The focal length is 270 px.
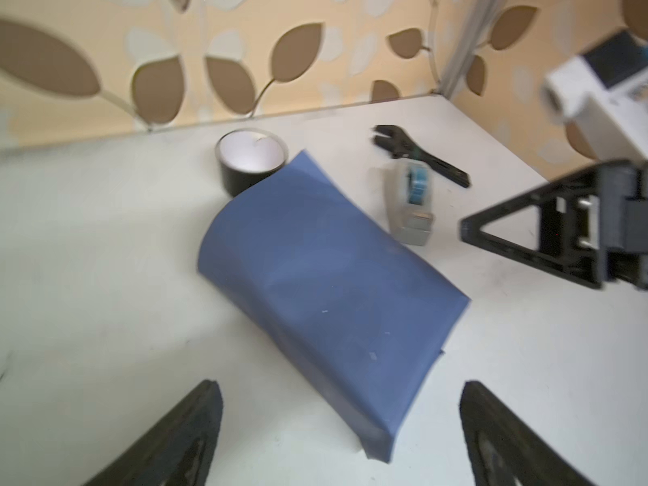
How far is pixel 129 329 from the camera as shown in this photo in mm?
258

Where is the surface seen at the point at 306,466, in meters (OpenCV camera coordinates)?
(-0.013, 0.165, 0.215)

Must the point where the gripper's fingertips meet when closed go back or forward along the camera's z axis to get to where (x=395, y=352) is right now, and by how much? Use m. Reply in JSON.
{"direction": "forward", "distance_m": 0.102}

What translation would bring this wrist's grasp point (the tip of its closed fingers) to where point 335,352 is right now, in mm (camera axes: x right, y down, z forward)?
(3, 22, 99)

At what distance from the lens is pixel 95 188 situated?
347 millimetres

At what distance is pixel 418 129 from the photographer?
549 mm

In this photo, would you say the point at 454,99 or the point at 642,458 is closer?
the point at 642,458

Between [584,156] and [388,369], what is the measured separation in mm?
624

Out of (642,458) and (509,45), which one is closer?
(642,458)

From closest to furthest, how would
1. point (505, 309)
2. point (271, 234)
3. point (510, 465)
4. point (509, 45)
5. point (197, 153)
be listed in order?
point (510, 465) < point (271, 234) < point (505, 309) < point (197, 153) < point (509, 45)

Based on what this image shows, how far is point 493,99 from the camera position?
0.62 metres

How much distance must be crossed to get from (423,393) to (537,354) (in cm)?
15.5

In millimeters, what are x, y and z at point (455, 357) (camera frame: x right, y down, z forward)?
(142, 114, 280)

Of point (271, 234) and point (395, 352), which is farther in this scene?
point (271, 234)

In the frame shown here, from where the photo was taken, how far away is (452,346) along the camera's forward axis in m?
0.29

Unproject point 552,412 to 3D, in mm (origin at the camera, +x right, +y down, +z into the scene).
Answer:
(234, 162, 261)

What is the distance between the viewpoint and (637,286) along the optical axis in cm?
13.2

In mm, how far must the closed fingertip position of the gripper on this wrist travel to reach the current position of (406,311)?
137

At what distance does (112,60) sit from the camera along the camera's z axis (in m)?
0.37

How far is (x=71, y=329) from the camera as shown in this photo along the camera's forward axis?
0.25m

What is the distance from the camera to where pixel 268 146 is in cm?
38.2

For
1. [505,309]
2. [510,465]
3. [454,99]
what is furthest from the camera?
[454,99]

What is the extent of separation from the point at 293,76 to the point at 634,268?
517mm

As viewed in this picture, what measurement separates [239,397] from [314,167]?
210mm

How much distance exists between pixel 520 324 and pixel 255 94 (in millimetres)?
523

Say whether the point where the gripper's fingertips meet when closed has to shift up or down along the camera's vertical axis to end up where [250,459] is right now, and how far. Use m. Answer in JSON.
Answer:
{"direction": "down", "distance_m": 0.106}

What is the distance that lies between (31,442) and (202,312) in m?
0.13
